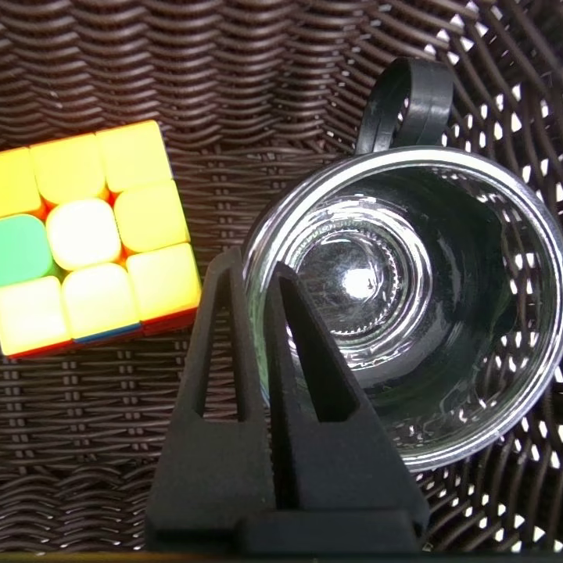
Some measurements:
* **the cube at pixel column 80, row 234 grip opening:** 18 millimeters
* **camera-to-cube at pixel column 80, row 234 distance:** 137 millimeters
